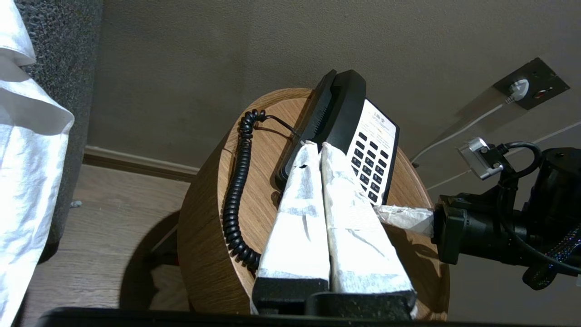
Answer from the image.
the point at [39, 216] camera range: 0.210 m
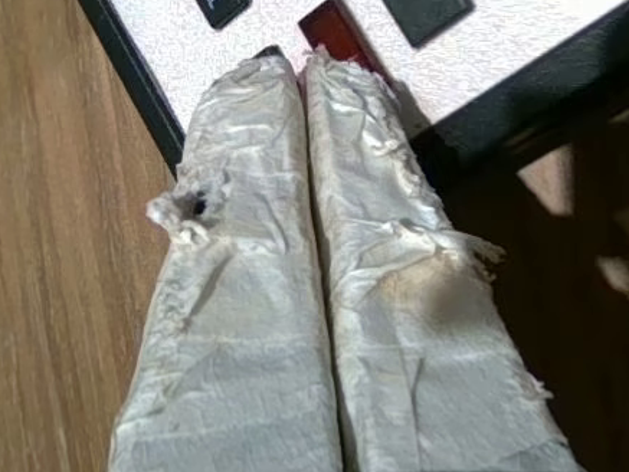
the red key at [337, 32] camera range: 0.128 m
